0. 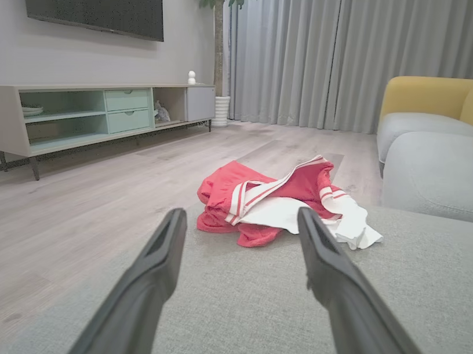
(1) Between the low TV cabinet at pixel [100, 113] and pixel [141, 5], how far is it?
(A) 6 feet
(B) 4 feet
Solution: (B) 4 feet
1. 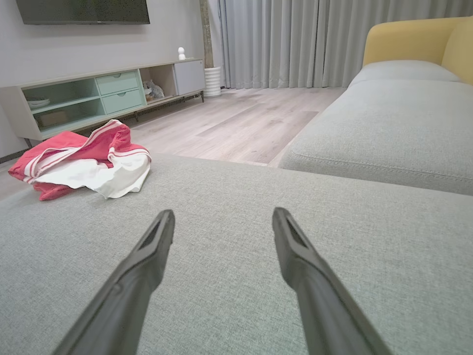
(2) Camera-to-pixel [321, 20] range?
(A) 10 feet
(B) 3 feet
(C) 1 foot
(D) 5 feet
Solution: (A) 10 feet
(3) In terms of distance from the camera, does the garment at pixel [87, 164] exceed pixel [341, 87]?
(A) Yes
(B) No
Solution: (B) No
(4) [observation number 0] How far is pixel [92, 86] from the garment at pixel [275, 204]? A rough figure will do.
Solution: 6 feet
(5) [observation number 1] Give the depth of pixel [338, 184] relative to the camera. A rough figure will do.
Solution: 1 foot
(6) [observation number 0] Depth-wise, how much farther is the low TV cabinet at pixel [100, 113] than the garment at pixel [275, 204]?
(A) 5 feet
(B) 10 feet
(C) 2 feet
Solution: (A) 5 feet
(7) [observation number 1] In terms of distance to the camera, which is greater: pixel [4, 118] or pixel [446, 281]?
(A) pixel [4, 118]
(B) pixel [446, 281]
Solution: (A) pixel [4, 118]
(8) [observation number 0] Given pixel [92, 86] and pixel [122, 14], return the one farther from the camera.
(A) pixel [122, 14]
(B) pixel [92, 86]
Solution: (A) pixel [122, 14]
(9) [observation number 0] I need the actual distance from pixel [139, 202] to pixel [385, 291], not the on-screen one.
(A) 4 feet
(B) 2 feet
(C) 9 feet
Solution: (A) 4 feet
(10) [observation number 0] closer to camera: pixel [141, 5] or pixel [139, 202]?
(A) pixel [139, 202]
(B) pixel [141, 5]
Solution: (A) pixel [139, 202]
